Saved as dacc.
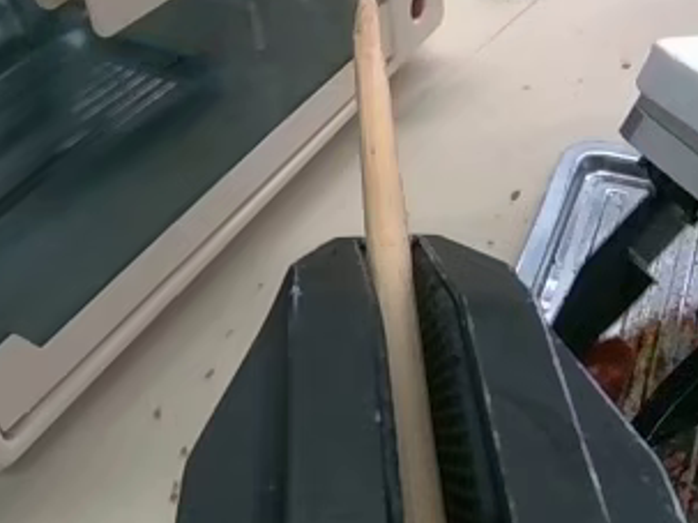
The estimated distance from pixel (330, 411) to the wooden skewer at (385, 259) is 2.6 centimeters.
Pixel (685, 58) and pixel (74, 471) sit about 24.3 centimeters from each other.
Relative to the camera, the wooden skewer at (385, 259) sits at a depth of 9.0 centimeters.
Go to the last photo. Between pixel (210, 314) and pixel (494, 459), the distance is 31.7 centimeters.
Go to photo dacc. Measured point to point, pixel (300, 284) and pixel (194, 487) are 2.2 centimeters apart.
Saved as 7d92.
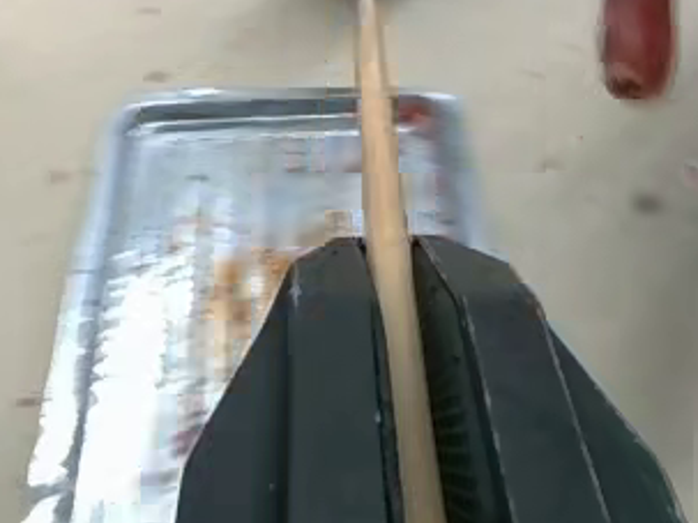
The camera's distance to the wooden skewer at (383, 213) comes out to 9.9 centimeters.
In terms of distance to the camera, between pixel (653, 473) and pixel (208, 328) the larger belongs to pixel (208, 328).
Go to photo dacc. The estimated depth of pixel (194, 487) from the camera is 6.6 centimeters.
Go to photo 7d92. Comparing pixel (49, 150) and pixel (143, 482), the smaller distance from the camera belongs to pixel (143, 482).
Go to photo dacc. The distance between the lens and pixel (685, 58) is 22.4 centimeters.
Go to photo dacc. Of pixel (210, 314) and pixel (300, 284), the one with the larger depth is pixel (210, 314).
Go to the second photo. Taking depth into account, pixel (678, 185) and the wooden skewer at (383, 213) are 25.4 centimeters apart.
